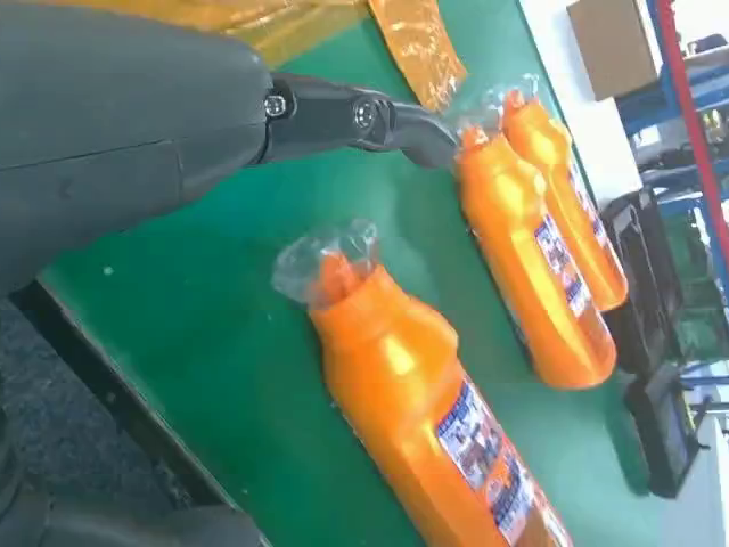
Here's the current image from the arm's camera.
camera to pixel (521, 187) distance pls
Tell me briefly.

The camera is 17.0 in from pixel (521, 187).

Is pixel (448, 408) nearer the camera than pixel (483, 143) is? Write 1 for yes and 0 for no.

1

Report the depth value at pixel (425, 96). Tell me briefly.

Roughly 17.2 in.

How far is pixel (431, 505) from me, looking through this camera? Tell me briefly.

Depth: 10.9 in.

